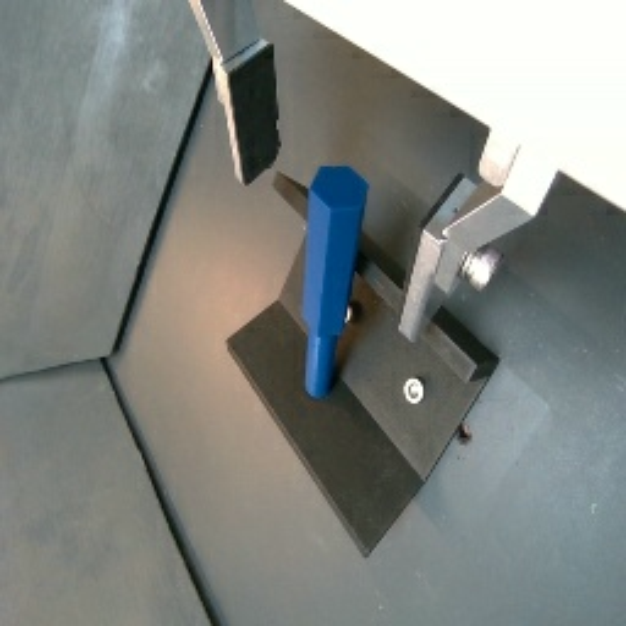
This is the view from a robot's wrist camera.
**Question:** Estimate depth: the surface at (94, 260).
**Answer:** 34.3cm.

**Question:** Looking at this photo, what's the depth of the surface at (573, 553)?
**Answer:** I'd estimate 15.8cm.

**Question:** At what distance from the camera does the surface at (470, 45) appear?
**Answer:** The camera is 6.1cm from the surface at (470, 45).

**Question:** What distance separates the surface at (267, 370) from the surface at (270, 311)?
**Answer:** Roughly 3.4cm.

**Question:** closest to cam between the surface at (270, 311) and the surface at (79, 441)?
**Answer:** That's the surface at (270, 311).

